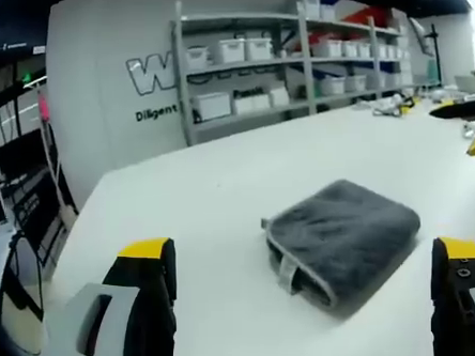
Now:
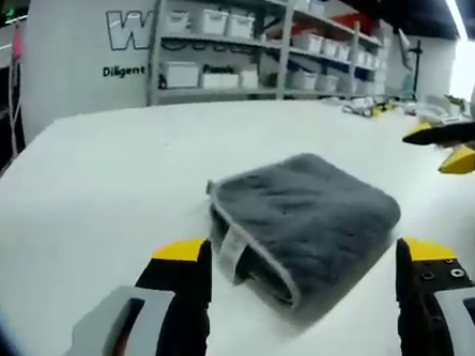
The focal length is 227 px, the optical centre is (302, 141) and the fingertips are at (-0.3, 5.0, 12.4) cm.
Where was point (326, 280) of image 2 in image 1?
[355, 286]
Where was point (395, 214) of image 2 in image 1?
[415, 223]
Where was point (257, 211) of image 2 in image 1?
[301, 240]
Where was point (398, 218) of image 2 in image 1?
[418, 227]
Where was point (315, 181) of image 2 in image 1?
[347, 206]
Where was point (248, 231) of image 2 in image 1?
[296, 256]
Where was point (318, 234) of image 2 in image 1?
[347, 252]
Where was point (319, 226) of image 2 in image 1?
[348, 246]
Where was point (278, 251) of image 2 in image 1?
[318, 269]
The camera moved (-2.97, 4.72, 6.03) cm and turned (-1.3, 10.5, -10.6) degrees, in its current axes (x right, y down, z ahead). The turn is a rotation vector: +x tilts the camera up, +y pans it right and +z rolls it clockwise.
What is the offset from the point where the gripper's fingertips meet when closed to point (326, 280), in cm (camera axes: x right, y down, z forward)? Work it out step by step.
In image 1: (355, 286)
Lens distortion: too large to triangulate
Estimated depth ≈ 15.8 cm
Right of the camera ≈ 1.9 cm
Down from the camera ≈ 11.1 cm
From the fingertips = (right, down, depth) - fingertips = (1.9, 11.1, 15.8) - (-0.3, 5.0, 12.4) = (2.2, 6.1, 3.4) cm
Would the fingertips close on that exact spot? no
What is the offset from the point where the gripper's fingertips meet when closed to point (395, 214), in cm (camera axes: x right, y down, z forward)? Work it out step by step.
In image 1: (415, 223)
Lens distortion: too large to triangulate
Estimated depth ≈ 25.2 cm
Right of the camera ≈ 11.3 cm
Down from the camera ≈ 8.9 cm
From the fingertips = (right, down, depth) - fingertips = (11.3, 8.9, 25.2) - (-0.3, 5.0, 12.4) = (11.6, 3.9, 12.8) cm
Would the fingertips close on that exact spot? no
